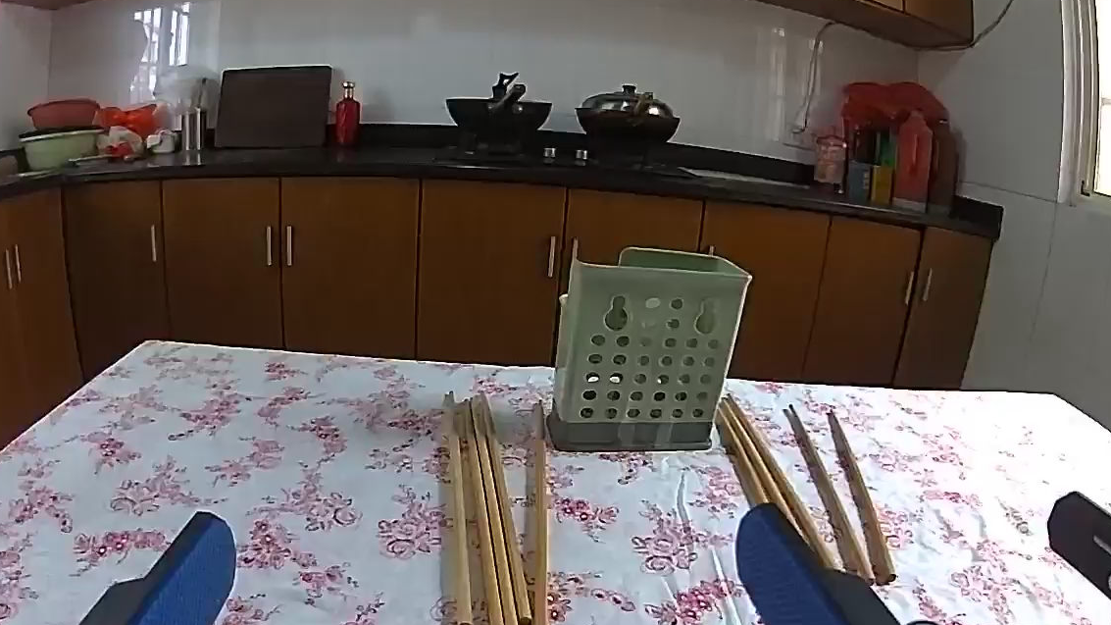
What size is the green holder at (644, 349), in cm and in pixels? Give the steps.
True size ≈ 15.5 cm
Edges: (628, 450), (662, 249)
Size in pixels = √((662 - 628)² + (450 - 249)²) = 204 px
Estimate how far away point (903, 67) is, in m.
1.842
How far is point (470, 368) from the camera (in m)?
0.561
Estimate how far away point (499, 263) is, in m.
1.557
